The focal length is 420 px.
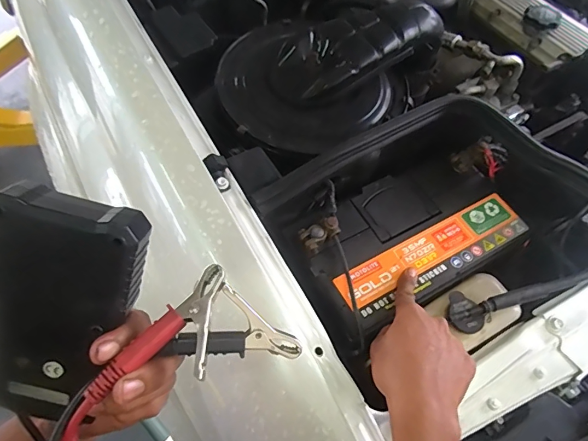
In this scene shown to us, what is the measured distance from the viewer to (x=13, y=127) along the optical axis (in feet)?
5.614

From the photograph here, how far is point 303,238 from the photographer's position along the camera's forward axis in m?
0.519

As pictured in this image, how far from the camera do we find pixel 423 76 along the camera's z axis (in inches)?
29.46

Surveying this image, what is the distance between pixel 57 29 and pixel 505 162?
0.693 m

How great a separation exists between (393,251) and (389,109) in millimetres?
244

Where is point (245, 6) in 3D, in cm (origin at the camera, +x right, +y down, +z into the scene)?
(-11.2, -49.6, 97.4)

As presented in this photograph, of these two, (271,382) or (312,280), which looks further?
(312,280)

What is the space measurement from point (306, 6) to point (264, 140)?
67.2 cm

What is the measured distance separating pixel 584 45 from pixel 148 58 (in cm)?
77.5

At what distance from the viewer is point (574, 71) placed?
759mm

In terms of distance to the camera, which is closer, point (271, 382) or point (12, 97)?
point (271, 382)

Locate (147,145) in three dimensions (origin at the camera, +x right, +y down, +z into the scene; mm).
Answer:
(-181, -92, 514)

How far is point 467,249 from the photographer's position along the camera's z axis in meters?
0.549

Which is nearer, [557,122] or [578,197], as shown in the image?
[578,197]

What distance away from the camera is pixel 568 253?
540mm

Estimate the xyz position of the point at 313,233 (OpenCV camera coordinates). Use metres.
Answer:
(0.023, 0.016, 0.519)

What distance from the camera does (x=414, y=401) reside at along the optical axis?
0.356 m

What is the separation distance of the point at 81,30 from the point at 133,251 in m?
0.509

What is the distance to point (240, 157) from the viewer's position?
58.0 cm

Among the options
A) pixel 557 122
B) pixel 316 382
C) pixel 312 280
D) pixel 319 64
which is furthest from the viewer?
pixel 557 122

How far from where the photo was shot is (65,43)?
24.83 inches

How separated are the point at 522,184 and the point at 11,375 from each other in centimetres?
61.5

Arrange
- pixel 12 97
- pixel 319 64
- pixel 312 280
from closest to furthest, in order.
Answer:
pixel 312 280 < pixel 319 64 < pixel 12 97
